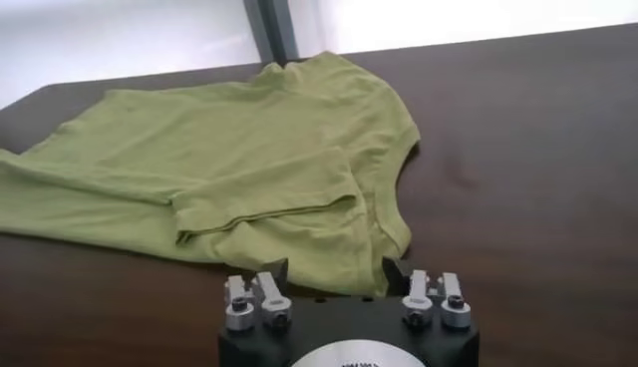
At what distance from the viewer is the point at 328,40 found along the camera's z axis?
0.77 m

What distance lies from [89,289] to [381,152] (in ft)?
0.96

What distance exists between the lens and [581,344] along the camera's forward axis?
17.9cm

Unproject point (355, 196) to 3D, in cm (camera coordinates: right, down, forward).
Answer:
(3.0, 0.7, 29.1)

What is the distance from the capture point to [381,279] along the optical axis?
23.3 cm

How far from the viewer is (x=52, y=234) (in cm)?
33.5

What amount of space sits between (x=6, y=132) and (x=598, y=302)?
879 mm

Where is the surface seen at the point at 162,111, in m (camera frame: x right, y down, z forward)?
(-0.263, -0.130, 0.542)

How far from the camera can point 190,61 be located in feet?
2.75

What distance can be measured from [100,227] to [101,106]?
0.39 metres

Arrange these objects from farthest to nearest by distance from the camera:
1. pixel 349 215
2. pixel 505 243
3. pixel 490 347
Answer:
pixel 349 215
pixel 505 243
pixel 490 347

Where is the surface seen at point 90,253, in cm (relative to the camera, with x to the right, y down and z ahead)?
(-21.6, 6.0, 30.4)

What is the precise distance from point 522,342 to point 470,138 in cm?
21.0

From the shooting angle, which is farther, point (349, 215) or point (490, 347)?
point (349, 215)

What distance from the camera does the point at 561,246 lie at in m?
0.23

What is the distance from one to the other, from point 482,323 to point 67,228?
1.272 ft

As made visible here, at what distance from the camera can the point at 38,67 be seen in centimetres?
91.3

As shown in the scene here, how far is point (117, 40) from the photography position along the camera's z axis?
0.83 m

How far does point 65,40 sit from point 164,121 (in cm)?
61.2

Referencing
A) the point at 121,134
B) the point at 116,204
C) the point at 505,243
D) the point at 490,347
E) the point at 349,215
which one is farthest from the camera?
the point at 121,134

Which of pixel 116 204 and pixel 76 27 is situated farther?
pixel 76 27

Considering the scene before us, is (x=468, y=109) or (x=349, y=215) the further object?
(x=468, y=109)

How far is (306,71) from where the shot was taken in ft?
1.85
